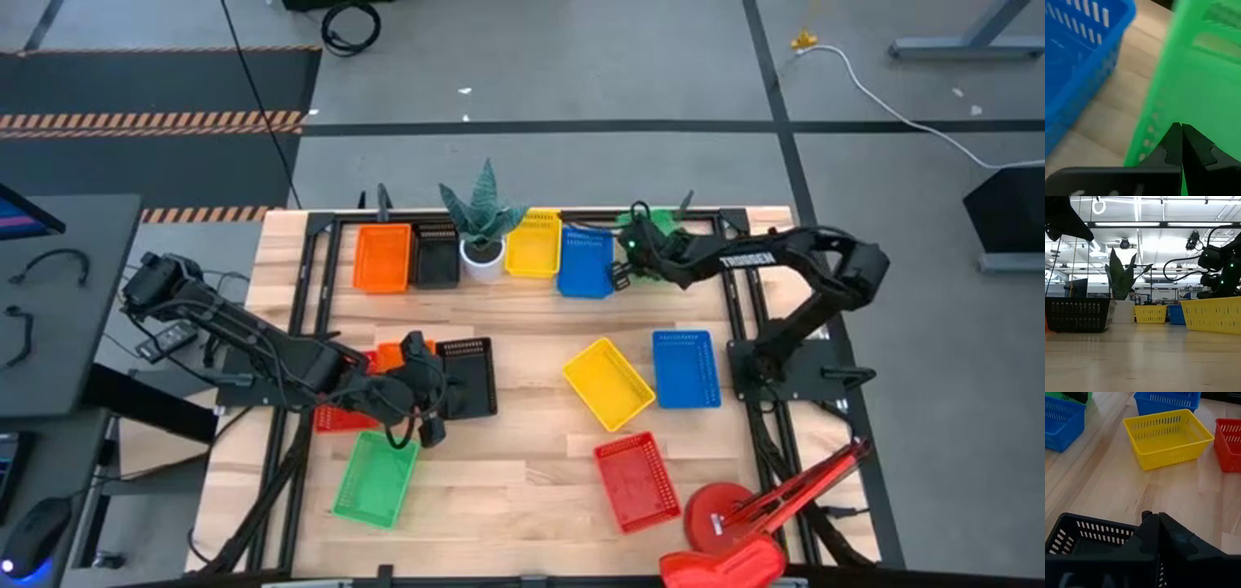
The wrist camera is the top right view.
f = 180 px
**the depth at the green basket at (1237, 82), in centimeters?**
19.5

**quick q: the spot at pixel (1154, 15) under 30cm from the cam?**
Yes.

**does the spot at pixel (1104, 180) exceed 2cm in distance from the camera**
Yes.

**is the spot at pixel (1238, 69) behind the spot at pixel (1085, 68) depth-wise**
Yes.

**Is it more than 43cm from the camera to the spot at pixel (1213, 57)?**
No.

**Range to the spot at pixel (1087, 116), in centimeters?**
18.3

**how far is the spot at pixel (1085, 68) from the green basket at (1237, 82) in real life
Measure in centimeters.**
16.5

